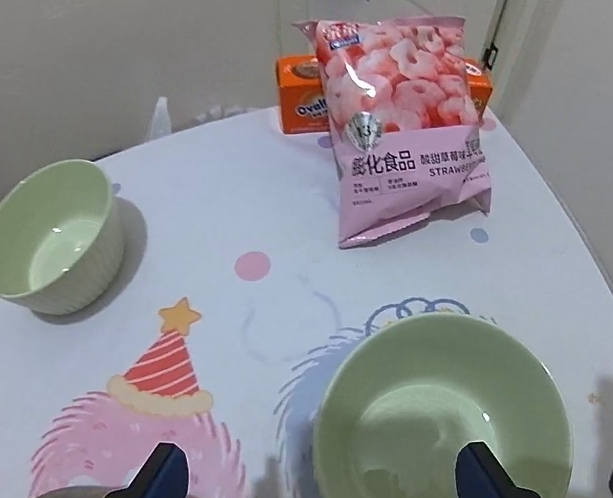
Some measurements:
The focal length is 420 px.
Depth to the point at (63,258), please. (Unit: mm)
304 millimetres
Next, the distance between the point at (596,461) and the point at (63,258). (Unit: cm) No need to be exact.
43 centimetres
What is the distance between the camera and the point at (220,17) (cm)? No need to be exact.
80 centimetres
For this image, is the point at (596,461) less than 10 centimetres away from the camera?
no
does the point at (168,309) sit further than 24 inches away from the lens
no
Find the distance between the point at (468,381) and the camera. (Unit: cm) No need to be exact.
20 centimetres
